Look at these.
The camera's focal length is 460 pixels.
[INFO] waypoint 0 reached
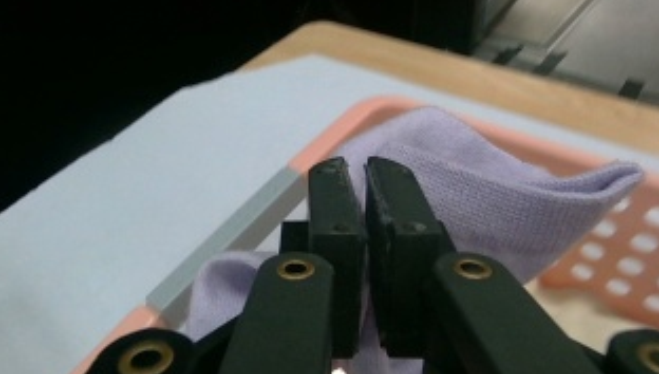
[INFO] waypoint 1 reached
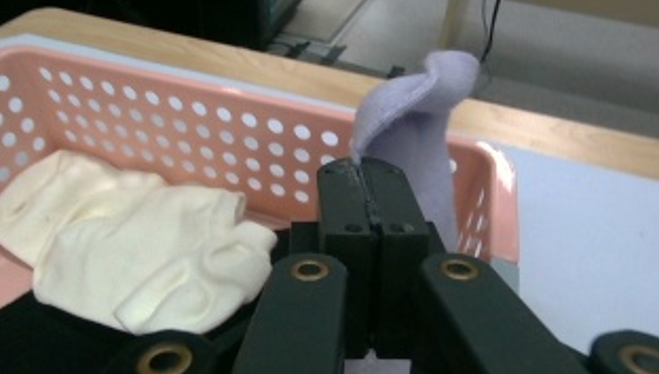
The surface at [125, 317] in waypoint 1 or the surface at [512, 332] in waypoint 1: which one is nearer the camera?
The surface at [512, 332] in waypoint 1

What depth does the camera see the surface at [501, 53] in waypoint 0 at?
63.0 in

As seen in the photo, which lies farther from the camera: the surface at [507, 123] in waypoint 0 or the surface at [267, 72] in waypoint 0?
The surface at [267, 72] in waypoint 0

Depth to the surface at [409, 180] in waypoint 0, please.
3.7 in

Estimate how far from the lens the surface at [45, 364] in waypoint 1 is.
8.1 in

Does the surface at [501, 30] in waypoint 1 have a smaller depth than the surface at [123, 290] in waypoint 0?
Nope

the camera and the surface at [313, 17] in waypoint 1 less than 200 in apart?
Yep

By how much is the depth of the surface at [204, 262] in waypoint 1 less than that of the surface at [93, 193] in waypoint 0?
5.1 in

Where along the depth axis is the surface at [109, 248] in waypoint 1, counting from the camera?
8.8 in

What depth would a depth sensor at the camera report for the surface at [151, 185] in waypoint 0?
12.9 in

